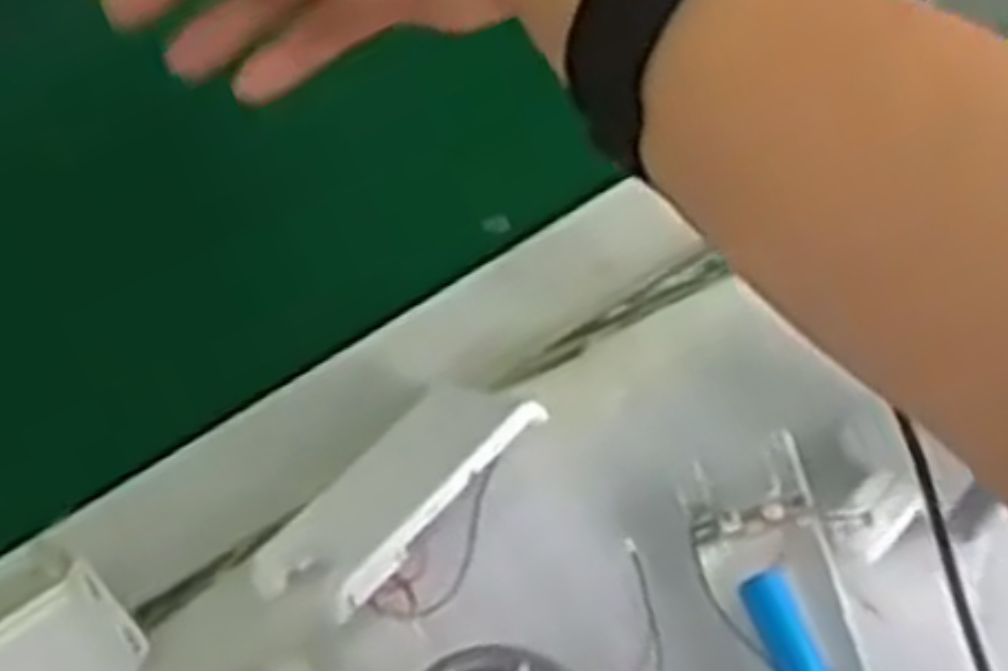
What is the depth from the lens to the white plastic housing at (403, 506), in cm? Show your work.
Edges: (275, 599), (484, 393)
Physical span parallel to the image plane ≈ 9.2 cm
Span in pixels = √((484 − 275)² + (599 − 393)²) = 293 px
Focal length ≈ 1580 px
Distance = focal length × physical span / span in pixels = 1580 × 9.2 / 293 = 49.6 cm
